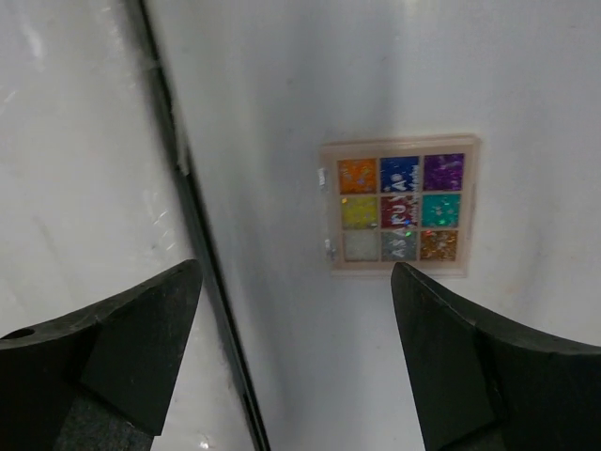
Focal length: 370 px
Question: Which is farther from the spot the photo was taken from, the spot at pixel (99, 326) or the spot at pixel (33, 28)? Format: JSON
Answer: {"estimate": "spot at pixel (33, 28)"}

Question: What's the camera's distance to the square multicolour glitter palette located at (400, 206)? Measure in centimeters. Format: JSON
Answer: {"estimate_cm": 17.9}

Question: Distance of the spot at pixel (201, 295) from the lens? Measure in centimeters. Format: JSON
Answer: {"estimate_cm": 22.2}

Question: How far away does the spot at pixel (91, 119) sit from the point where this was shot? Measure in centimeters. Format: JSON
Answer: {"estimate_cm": 17.6}

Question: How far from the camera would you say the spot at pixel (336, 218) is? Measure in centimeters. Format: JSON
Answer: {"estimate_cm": 18.9}

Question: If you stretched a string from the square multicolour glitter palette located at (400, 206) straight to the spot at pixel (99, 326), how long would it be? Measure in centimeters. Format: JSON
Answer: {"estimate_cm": 13.7}

